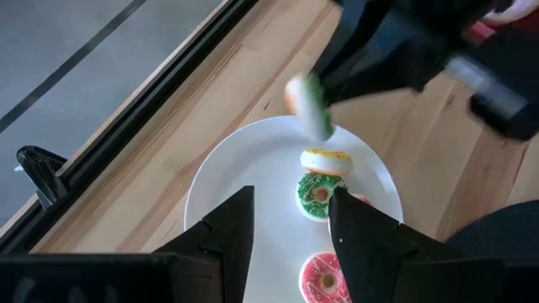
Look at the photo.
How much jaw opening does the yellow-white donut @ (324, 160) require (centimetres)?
Roughly 2.2 cm.
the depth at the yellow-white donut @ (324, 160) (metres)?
Roughly 0.260 m.
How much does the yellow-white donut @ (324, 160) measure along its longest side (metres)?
Roughly 0.051 m.
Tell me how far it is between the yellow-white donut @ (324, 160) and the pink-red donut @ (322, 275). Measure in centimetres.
Roughly 10.3 cm.
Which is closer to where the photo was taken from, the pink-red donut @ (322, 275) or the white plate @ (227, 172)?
The pink-red donut.
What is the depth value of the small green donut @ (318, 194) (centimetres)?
Roughly 26.8 cm.
